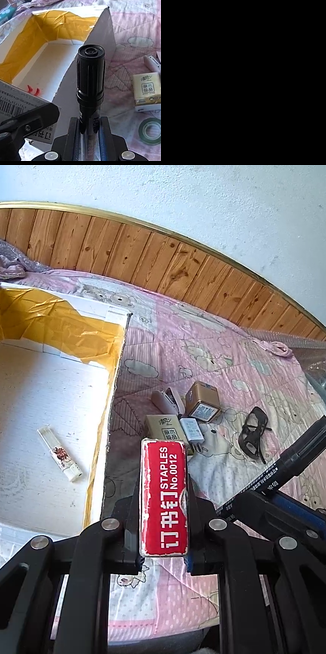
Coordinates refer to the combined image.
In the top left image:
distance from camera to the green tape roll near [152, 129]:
27.1 cm
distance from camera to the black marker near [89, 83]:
8.9 cm
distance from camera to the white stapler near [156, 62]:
34.1 cm
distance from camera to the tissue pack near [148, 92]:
29.1 cm
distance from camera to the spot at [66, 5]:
68.8 cm
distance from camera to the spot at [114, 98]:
33.6 cm
